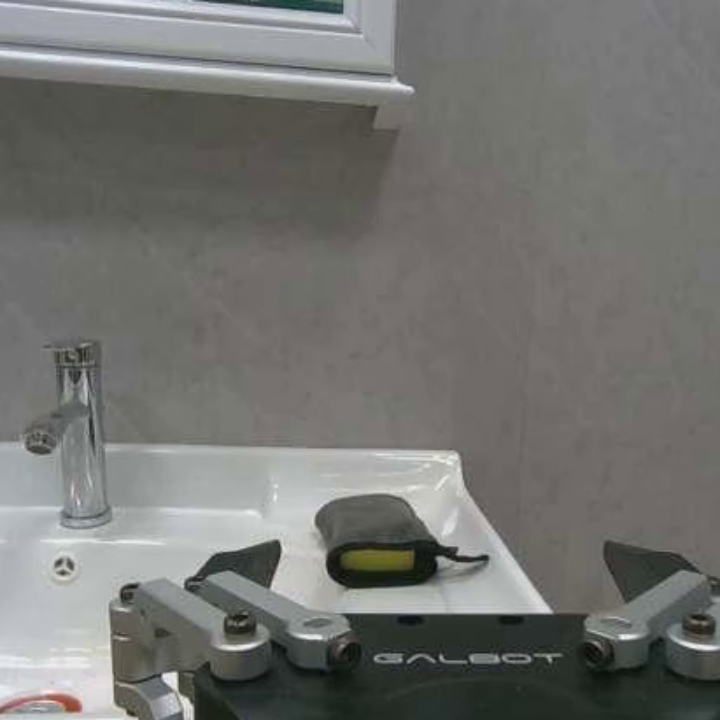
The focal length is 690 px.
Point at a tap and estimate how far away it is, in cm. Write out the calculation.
Pixel: (77, 374)
Edges: (58, 342), (69, 526)
Size in the image = √((69 − 58)² + (526 − 342)²) = 184 px
True size ≈ 19.3 cm
Distance = focal length × true size / size in the image = 690 × 19.3 / 184 = 72.4 cm
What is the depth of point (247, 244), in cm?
76.7
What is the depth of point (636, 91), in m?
0.794
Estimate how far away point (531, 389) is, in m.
0.829
